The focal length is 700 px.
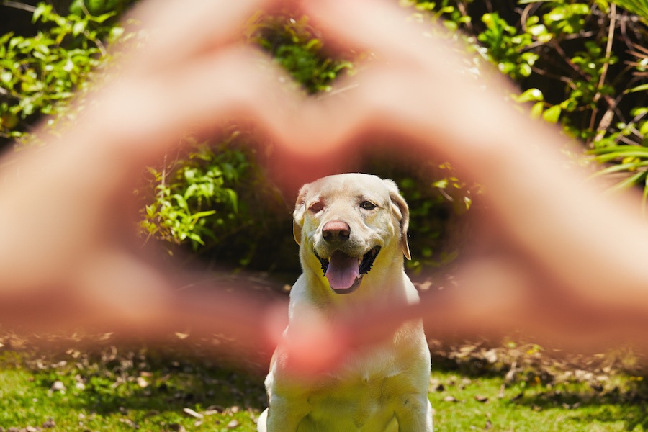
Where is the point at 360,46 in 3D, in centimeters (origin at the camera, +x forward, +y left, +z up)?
(448, -23, 108)

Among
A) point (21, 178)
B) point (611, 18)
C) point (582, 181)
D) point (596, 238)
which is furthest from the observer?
point (611, 18)

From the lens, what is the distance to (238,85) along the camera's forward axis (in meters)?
3.86

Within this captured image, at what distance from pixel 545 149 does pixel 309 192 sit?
261 cm

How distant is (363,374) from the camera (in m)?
2.76

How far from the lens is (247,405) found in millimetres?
4824

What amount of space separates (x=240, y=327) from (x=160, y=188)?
2100mm

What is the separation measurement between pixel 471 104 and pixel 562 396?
8.42ft

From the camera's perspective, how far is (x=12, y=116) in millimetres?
5496

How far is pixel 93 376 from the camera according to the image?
5020 millimetres

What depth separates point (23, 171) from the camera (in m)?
3.79

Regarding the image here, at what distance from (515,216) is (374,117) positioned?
121 cm

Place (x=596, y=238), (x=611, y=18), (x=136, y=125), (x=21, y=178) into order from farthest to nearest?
1. (x=611, y=18)
2. (x=21, y=178)
3. (x=136, y=125)
4. (x=596, y=238)

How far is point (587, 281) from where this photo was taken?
2023mm

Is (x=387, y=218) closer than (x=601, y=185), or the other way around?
(x=387, y=218)

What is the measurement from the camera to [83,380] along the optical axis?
16.3 ft

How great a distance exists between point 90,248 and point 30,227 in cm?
34

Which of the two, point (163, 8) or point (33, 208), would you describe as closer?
point (33, 208)

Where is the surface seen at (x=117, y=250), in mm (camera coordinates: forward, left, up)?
(3977, 1164, -197)

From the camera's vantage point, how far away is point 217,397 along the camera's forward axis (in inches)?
194

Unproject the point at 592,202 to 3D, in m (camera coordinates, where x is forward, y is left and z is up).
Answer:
(2.98, -1.13, 0.06)

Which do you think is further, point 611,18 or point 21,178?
point 611,18

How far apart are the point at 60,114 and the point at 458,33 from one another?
9.61 ft
